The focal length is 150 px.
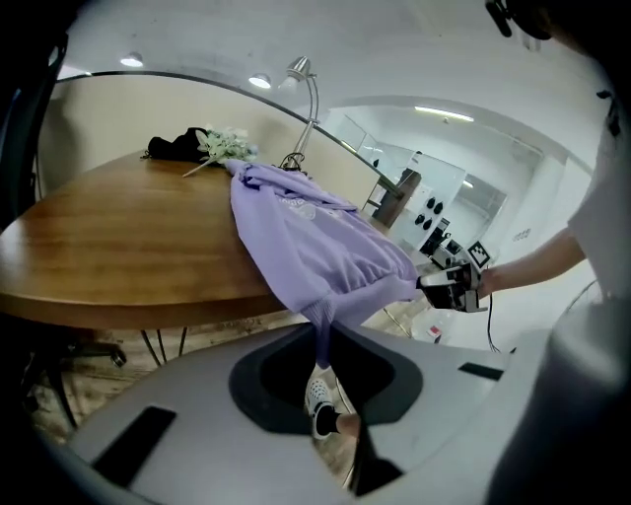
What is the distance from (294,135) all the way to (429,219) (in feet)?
10.457

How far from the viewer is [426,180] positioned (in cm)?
263.5

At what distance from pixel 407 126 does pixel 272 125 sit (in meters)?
4.093

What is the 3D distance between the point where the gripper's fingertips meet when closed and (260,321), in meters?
0.857

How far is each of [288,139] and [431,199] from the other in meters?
3.272

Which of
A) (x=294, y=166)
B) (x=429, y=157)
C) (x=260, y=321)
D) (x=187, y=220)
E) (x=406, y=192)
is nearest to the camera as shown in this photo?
(x=187, y=220)

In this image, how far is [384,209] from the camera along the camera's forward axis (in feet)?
4.399

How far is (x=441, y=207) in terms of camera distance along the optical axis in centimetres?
244.8

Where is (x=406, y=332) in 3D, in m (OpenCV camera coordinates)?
(0.888, 0.833, 1.266)

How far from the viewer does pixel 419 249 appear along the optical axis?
2.793 metres

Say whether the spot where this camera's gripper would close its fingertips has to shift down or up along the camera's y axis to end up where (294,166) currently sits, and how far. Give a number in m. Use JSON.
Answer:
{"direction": "up", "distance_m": 0.358}

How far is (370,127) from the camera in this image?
3.085m

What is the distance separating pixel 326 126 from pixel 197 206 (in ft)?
12.218

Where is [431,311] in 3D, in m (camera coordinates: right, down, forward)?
(1.123, 0.606, 1.220)

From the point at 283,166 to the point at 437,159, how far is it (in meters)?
3.685

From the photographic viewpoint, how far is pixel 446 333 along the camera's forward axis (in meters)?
1.021

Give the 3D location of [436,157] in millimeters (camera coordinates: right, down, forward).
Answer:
(2521, -2014, 2386)

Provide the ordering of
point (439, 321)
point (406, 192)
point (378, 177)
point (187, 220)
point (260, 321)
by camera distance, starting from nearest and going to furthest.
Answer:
point (187, 220)
point (260, 321)
point (378, 177)
point (439, 321)
point (406, 192)

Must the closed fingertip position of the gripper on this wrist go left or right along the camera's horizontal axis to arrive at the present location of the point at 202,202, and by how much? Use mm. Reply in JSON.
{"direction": "left", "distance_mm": 160}

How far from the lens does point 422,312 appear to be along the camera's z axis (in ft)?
4.477

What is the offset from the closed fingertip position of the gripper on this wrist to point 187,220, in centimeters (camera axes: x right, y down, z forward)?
(-15.4, -8.7, 2.3)

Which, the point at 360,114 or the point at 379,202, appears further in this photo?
the point at 360,114

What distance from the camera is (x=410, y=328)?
1.332 metres

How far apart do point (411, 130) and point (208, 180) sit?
437.8 cm

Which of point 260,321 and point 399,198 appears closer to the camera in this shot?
point 260,321

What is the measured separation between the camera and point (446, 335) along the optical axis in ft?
3.349

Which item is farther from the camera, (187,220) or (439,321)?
(439,321)
